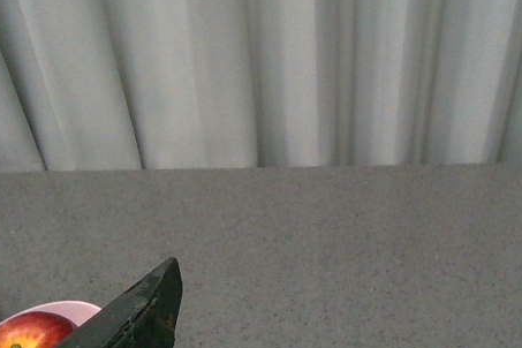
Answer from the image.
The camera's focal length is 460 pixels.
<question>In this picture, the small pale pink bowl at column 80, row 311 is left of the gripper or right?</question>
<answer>Left.</answer>
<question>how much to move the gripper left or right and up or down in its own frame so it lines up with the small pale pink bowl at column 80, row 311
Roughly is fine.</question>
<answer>23 centimetres left, then 25 centimetres down.</answer>
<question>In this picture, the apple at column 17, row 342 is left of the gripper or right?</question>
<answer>Left.</answer>
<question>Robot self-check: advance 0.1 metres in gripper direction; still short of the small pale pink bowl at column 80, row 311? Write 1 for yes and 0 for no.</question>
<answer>1</answer>
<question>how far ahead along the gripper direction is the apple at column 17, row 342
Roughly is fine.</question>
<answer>15 centimetres.</answer>
